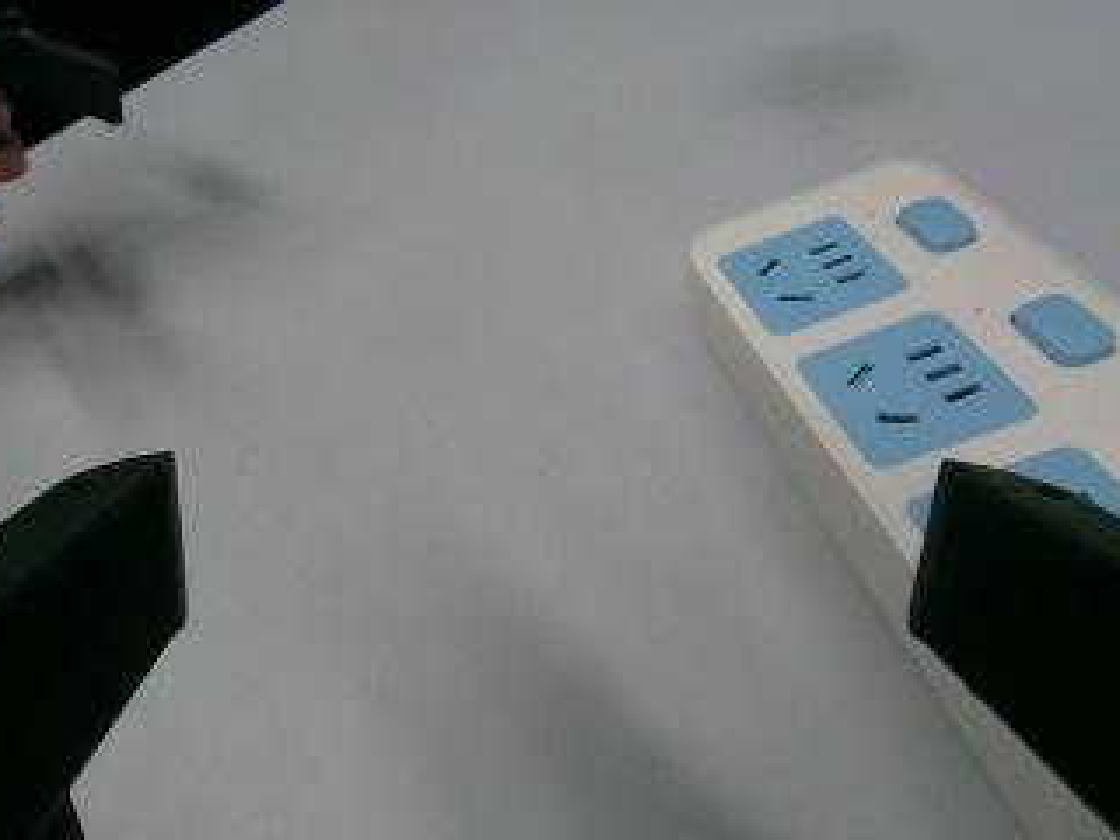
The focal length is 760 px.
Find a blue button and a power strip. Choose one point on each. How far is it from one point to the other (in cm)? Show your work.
Blue button: at (1055, 320), depth ~ 15.7 cm
Power strip: at (918, 341), depth ~ 16.6 cm
Difference across the image ~ 2.4 cm
Depth difference = 16.6 - 15.7 = 0.9 cm
Straight-line distance = sqrt(difference across the image**2 + depth difference**2) = sqrt(2.4**2 + 0.9**2) = 2.6 cm
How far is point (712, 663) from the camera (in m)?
0.165
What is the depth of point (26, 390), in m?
0.322
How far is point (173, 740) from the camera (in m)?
0.194
